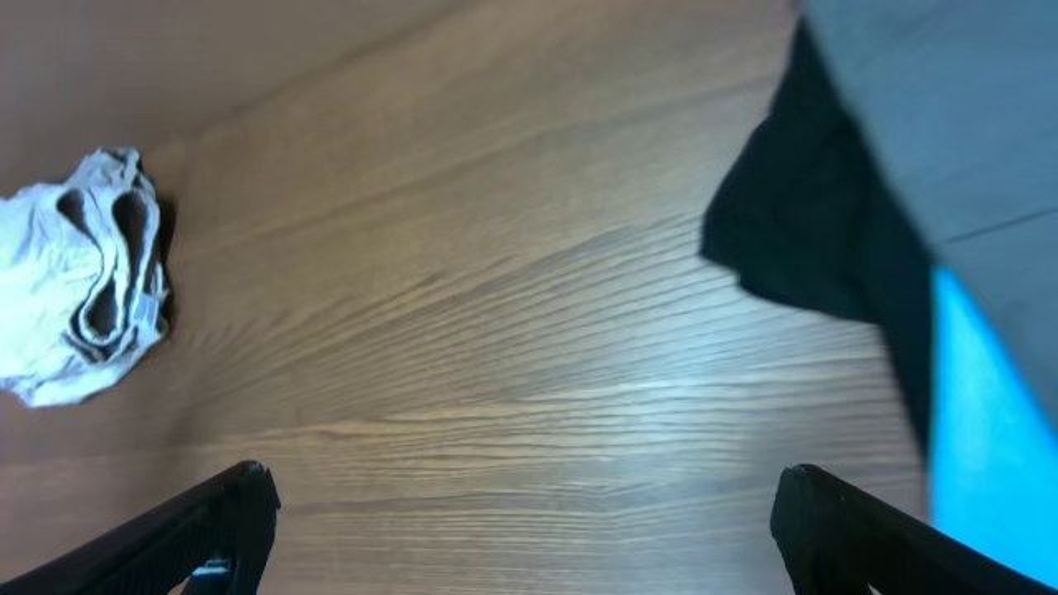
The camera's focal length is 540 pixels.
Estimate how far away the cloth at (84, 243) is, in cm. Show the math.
Actual span ≈ 29.9 cm
Opposite edges: (84, 159), (84, 399)
Span in the image = 399 - 159 = 240 px
Depth = focal length * actual span / span in the image = 540 * 29.9 / 240 = 67.3 cm
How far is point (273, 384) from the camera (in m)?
0.548
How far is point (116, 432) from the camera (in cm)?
63.7
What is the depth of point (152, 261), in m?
0.623
